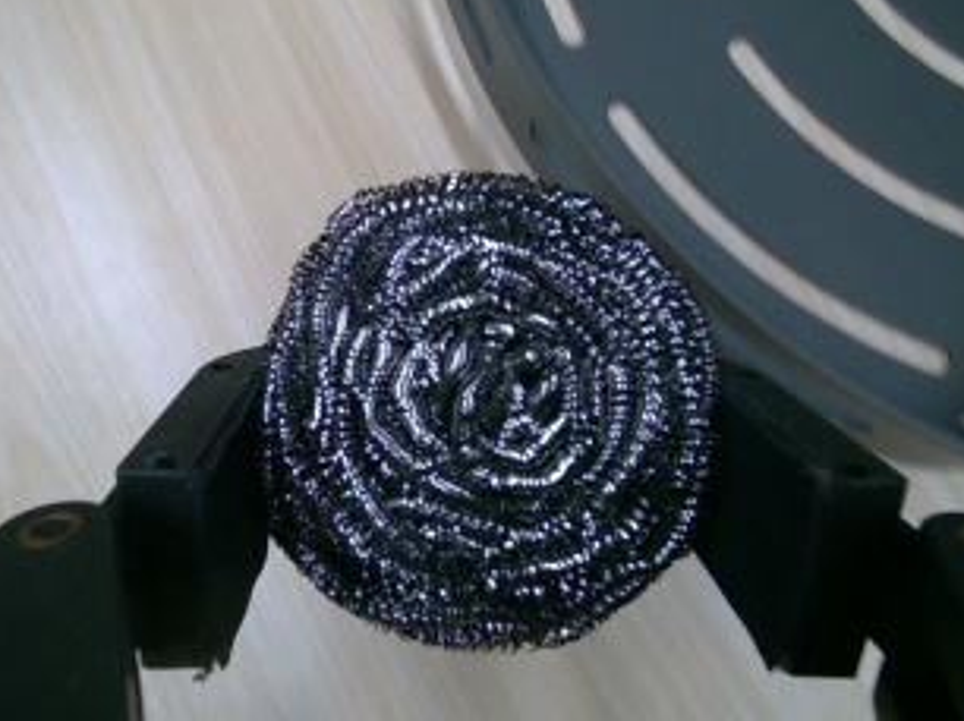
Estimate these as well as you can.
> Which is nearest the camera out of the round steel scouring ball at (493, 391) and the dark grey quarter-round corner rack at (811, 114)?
round steel scouring ball
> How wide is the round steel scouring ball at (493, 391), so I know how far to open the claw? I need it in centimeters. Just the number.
5
